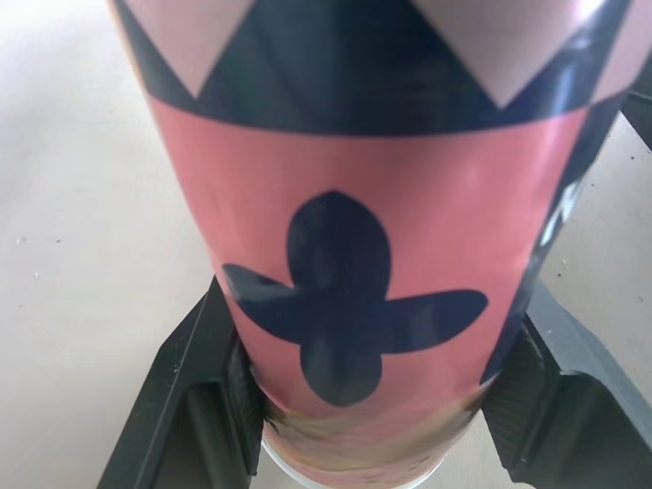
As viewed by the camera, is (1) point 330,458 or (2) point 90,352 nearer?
(1) point 330,458

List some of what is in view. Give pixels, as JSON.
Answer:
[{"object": "tube", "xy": [346, 256]}]

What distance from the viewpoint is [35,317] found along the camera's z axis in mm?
131

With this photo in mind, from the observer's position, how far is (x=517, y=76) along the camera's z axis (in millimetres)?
43

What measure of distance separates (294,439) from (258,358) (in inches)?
0.79

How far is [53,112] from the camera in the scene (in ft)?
0.625

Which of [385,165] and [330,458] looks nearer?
[385,165]

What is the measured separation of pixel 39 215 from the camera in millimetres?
156

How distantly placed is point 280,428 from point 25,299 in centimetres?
11.5

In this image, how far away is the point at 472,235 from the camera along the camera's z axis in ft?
0.177

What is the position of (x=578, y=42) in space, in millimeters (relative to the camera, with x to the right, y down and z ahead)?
(26, -21, 42)

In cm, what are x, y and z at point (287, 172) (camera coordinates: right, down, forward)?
(-0.5, -0.9, 5.0)

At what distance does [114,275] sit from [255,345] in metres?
0.106

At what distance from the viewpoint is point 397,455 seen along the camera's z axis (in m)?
0.068

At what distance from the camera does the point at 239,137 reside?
4.9cm

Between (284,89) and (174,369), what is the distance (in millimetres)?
44

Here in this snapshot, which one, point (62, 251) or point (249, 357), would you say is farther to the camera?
point (62, 251)

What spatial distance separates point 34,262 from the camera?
0.144 metres
